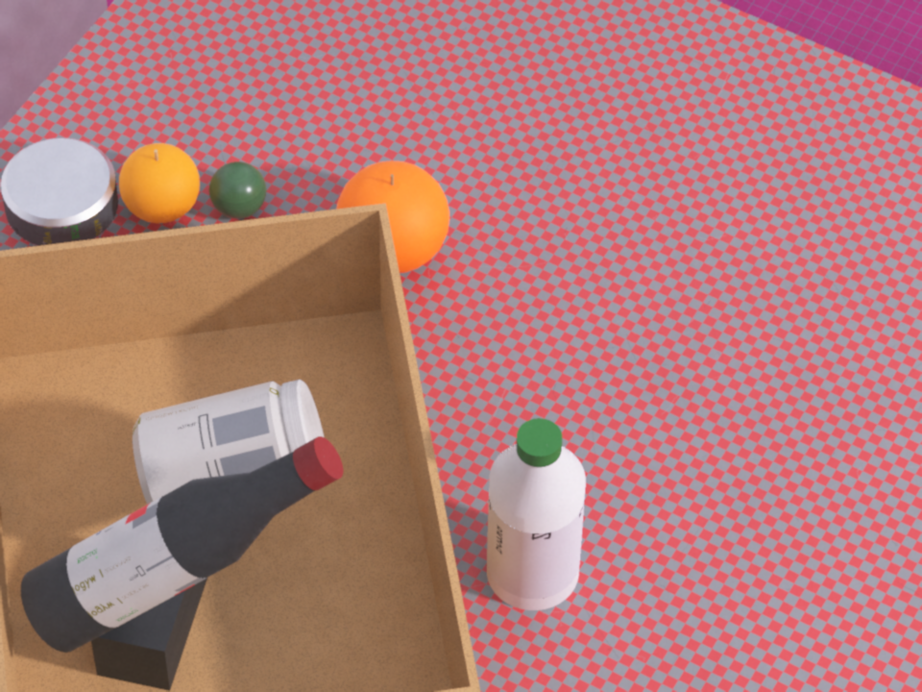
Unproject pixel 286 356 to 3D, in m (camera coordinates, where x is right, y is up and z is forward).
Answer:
(-0.127, -0.007, 2.258)

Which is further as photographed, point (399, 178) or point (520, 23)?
point (520, 23)

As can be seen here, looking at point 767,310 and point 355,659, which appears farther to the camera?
point 767,310

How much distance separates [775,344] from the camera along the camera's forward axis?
2271mm

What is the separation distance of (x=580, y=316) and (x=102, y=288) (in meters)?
0.351

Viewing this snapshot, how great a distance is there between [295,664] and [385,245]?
29.9 centimetres

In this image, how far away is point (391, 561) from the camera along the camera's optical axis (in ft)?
7.070

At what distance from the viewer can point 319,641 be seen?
6.945 ft

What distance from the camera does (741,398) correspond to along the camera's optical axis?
2243 mm

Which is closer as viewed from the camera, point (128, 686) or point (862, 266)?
point (128, 686)

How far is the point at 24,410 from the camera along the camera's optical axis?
7.307 feet

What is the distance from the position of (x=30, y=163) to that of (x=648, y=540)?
0.548m

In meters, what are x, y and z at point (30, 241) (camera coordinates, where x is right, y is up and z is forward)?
(-0.320, 0.078, 2.313)

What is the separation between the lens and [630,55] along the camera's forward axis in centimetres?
243.5

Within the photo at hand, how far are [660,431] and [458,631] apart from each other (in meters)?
0.297

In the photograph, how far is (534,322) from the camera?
2.281 metres

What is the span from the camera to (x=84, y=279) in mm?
2196
